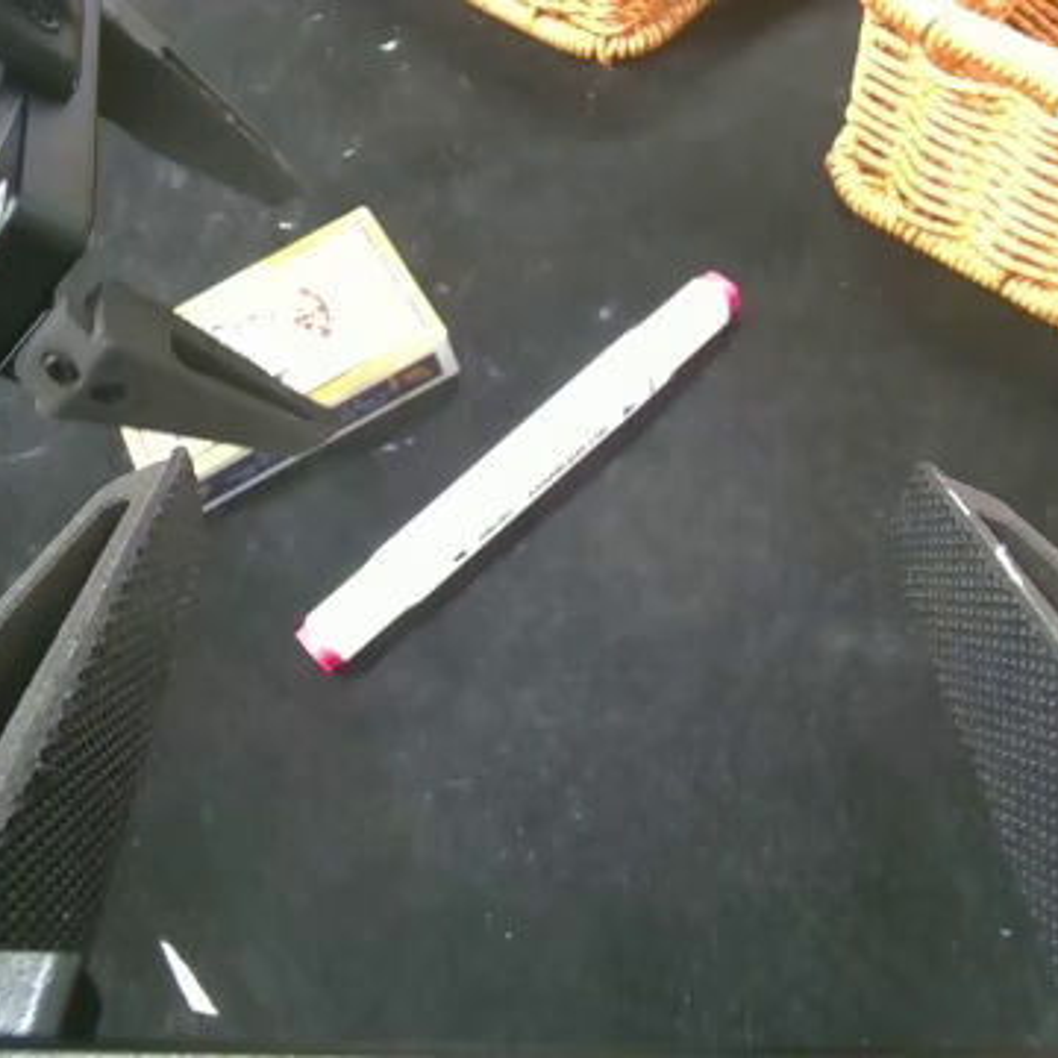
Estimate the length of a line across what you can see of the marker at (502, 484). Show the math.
Physical size ≈ 15.0 cm
Edge pixels: (310, 654), (731, 283)
Size in pixels = √((731 − 310)² + (654 − 283)²) = 561 px
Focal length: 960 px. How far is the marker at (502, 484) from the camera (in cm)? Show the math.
Depth = focal length × physical size / size in pixels = 960 × 15.0 / 561 = 25.7 cm
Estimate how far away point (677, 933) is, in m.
0.205
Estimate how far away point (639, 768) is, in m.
0.221
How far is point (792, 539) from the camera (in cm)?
23.7
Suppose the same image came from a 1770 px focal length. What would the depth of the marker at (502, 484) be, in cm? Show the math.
Depth = focal length × physical size / size in pixels = 1770 × 15.0 / 561 = 47.3 cm
